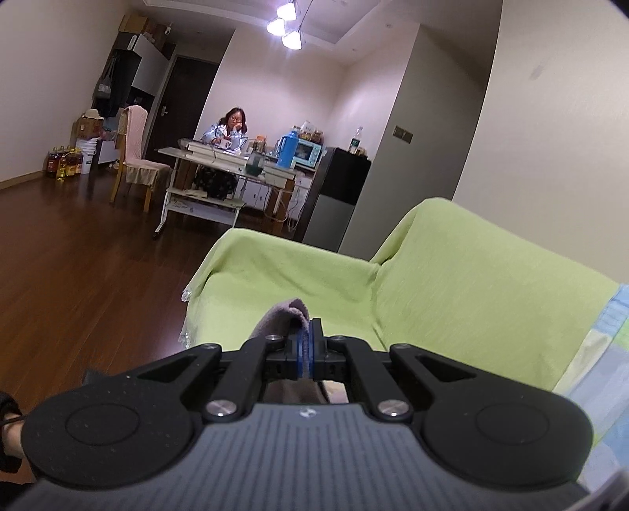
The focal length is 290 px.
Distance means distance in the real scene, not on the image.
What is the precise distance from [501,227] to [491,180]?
23.1cm

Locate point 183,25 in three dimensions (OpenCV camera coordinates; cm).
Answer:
(-178.3, -330.7, 291.4)

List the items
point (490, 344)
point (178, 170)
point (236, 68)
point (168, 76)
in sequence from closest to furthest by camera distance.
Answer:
1. point (490, 344)
2. point (178, 170)
3. point (236, 68)
4. point (168, 76)

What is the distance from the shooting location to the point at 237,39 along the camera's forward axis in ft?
9.544

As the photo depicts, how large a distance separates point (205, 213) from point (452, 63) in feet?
8.431

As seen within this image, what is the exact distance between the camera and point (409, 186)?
7.607 feet

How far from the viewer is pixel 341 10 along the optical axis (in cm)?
231.6

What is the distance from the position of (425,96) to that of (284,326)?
2.574 metres

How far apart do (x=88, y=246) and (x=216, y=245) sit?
50.69 inches

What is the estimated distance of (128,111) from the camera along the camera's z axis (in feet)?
6.554

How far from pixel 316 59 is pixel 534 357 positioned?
3.980 metres

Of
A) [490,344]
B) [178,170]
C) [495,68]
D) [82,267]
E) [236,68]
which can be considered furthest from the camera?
[236,68]

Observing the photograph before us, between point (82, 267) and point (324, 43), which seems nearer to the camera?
point (82, 267)

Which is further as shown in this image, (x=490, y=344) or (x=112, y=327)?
(x=112, y=327)

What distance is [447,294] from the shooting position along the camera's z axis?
28.21 inches

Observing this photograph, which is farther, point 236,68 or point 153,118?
point 153,118

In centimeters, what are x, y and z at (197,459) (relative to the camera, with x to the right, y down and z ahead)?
(-2.0, 3.6, 4.1)

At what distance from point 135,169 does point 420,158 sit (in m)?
2.489

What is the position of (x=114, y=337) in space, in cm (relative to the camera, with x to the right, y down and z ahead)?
(-82.6, 33.9, 101.9)

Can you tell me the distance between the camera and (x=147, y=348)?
1059mm

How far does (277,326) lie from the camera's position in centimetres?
12.3

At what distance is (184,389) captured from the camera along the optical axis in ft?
0.201

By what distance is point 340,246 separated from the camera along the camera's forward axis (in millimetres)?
2391
